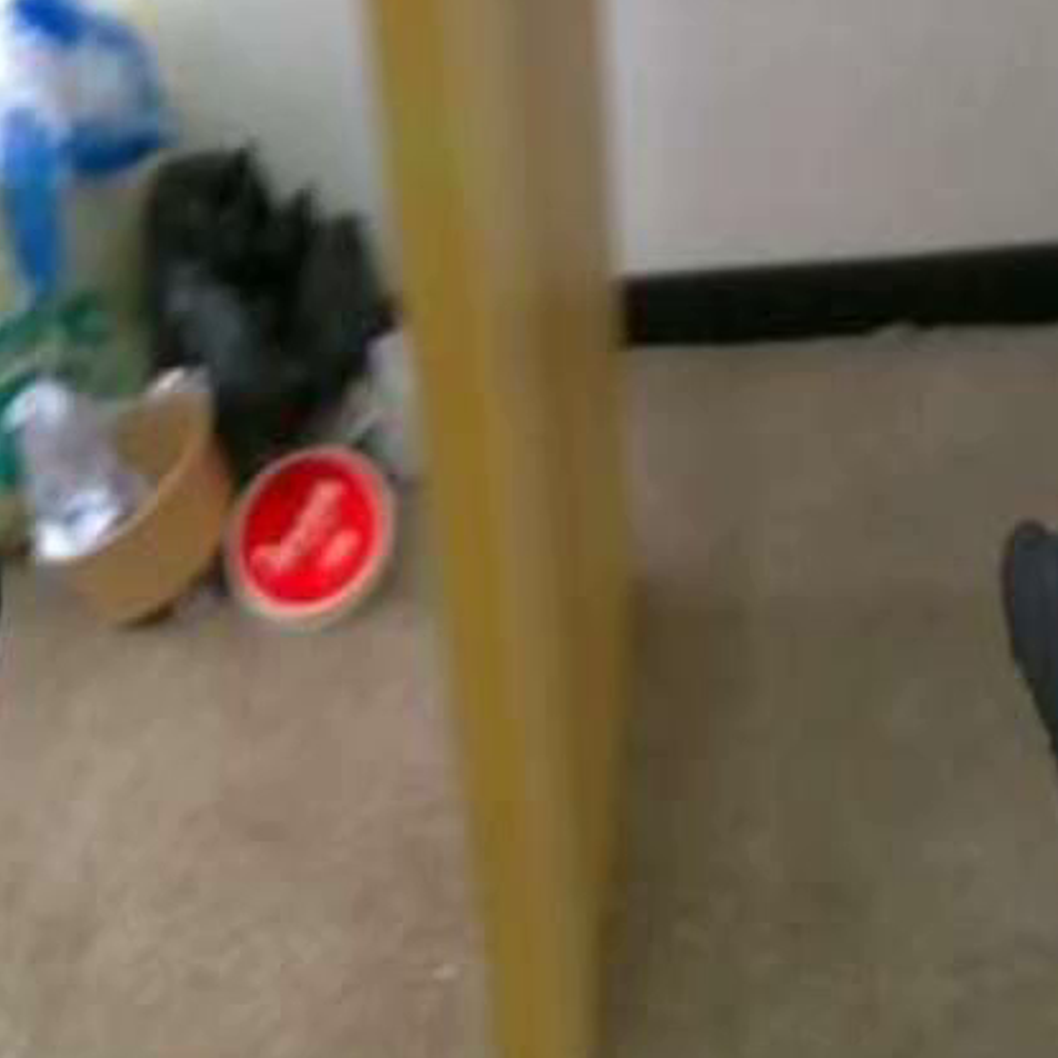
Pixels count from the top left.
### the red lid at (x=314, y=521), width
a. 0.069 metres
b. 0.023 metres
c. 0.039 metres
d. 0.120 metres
d. 0.120 metres

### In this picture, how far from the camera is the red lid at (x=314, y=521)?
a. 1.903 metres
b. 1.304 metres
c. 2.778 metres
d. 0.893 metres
d. 0.893 metres

